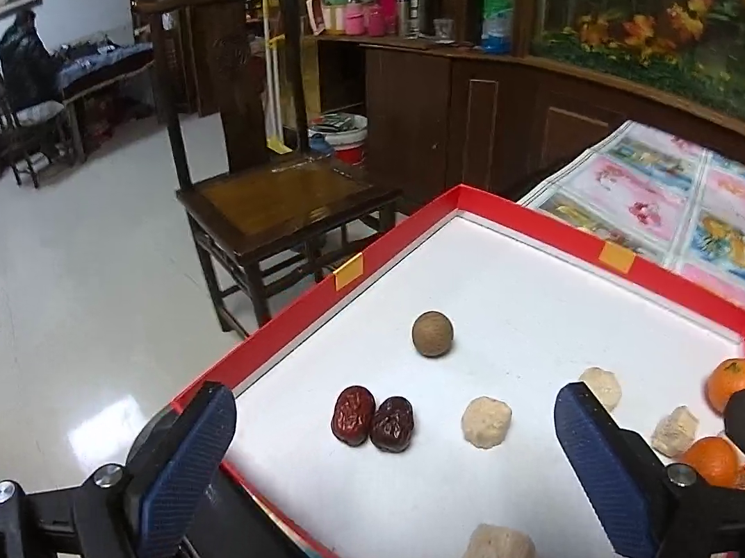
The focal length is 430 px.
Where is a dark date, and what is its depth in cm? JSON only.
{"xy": [393, 421], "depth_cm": 17.9}
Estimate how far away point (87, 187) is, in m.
2.22
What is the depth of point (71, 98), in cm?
231.5
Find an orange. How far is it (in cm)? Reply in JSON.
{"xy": [733, 374], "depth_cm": 18.4}
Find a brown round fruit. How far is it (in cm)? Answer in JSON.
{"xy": [432, 334], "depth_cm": 21.8}
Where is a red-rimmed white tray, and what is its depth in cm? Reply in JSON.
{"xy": [540, 299], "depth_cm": 26.9}
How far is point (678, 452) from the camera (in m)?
0.17
